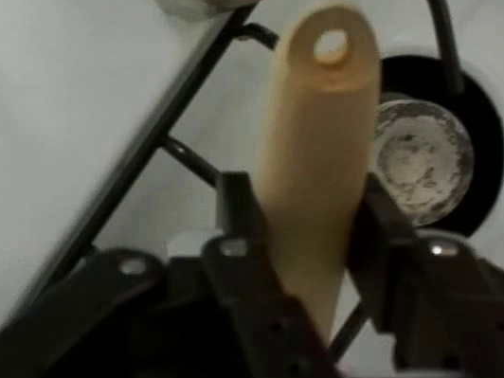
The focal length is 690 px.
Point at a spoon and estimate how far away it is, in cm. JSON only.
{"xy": [322, 122], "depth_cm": 13.5}
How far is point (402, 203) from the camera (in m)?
0.322
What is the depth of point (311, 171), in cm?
14.3
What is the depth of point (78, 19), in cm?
29.1
